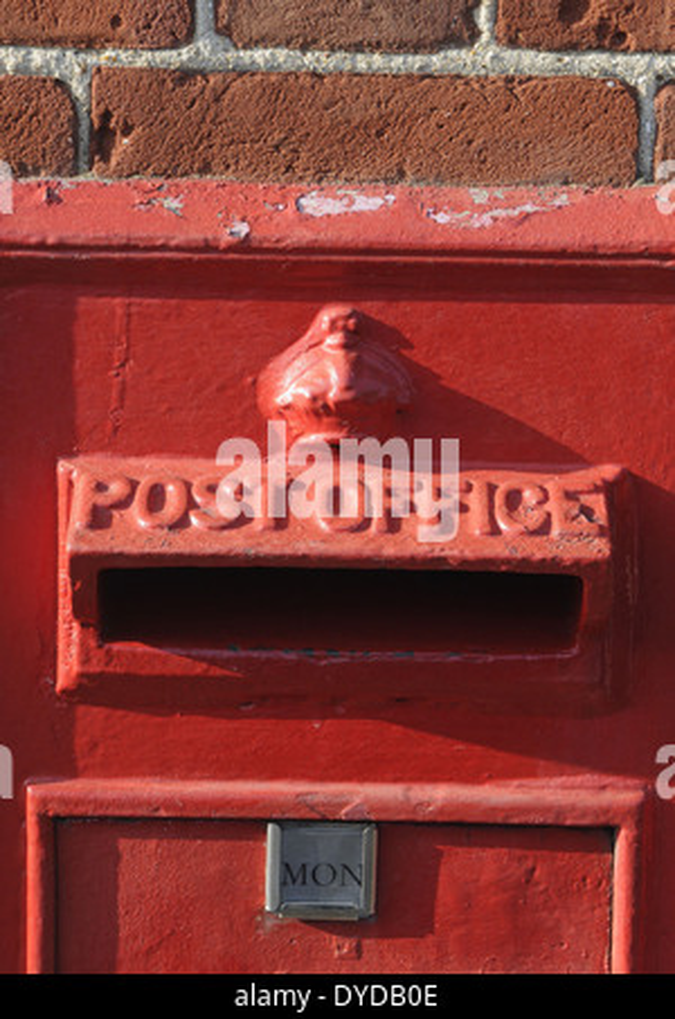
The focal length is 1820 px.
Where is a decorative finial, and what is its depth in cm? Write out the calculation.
Position in the image: (336, 381)
Edges: (259, 388), (408, 376)
Apparent size = √((408 − 259)² + (388 − 376)²) = 149 px
Actual size ≈ 5.8 cm
Distance = focal length × actual size / apparent size = 1820 × 5.8 / 149 = 70.8 cm
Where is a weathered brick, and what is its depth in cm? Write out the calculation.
Position in the image: (363, 127)
Edges: (93, 122), (633, 136)
Apparent size = √((633 − 93)² + (136 − 122)²) = 540 px
Actual size ≈ 21.4 cm
Distance = focal length × actual size / apparent size = 1820 × 21.4 / 540 = 72.1 cm
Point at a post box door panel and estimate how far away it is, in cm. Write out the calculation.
Position in the image: (417, 878)
Edges: (30, 878), (637, 878)
Apparent size = 637 − 30 = 607 px
Actual size ≈ 24.0 cm
Distance = focal length × actual size / apparent size = 1820 × 24.0 / 607 = 72.0 cm
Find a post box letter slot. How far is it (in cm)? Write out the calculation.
Position in the image: (338, 608)
Edges: (100, 608), (577, 612)
Apparent size = √((577 − 100)² + (612 − 608)²) = 477 px
Actual size ≈ 19.2 cm
Distance = focal length × actual size / apparent size = 1820 × 19.2 / 477 = 73.3 cm
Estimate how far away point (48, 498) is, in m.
0.72
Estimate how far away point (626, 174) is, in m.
0.72
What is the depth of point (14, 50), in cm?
71.7
